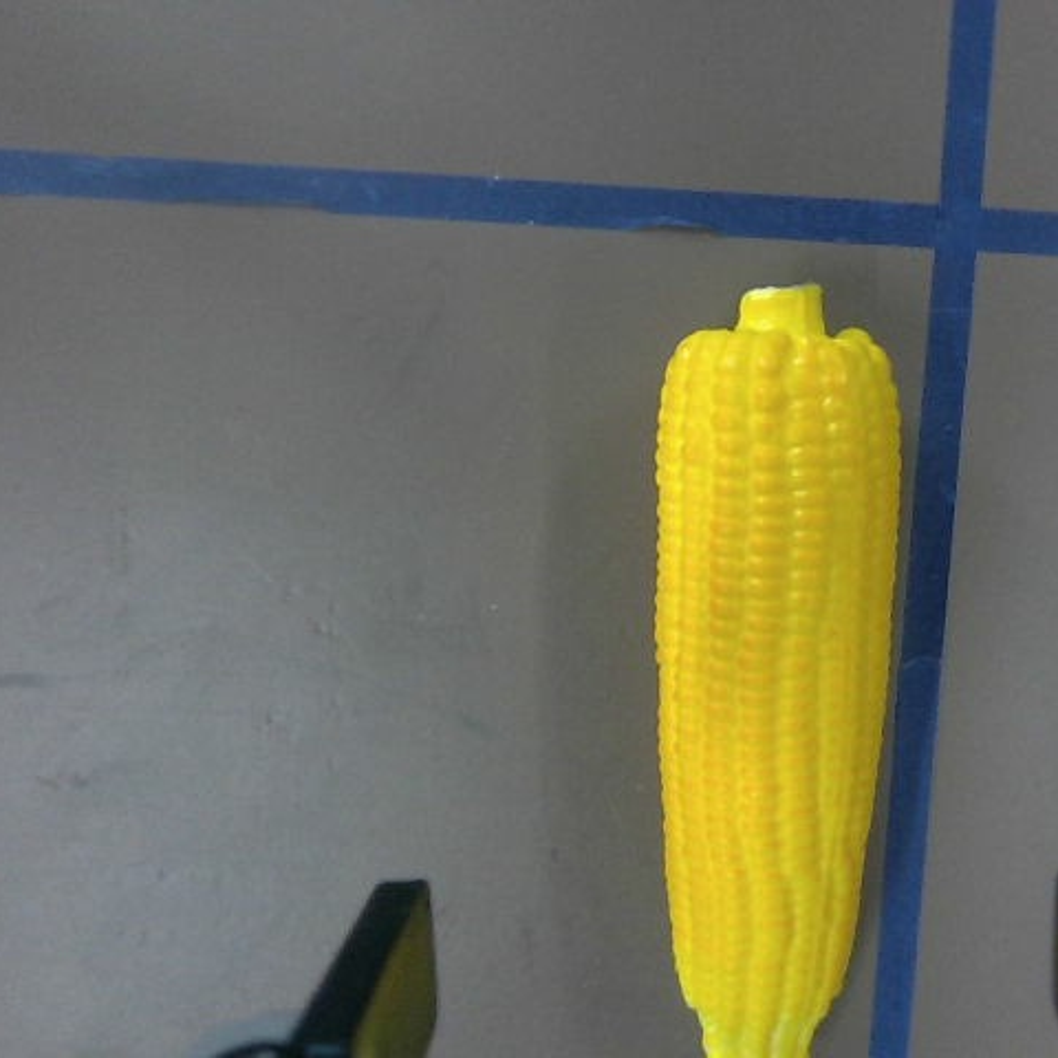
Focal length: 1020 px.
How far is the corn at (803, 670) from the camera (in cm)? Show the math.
Actual size ≈ 4.6 cm
Endpoints: (659, 669), (886, 672)
Apparent size = √((886 − 659)² + (672 − 669)²) = 227 px
Distance from the camera = focal length × actual size / apparent size = 1020 × 4.6 / 227 = 20.7 cm
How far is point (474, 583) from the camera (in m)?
0.241
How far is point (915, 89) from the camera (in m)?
0.227
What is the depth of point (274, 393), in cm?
23.4
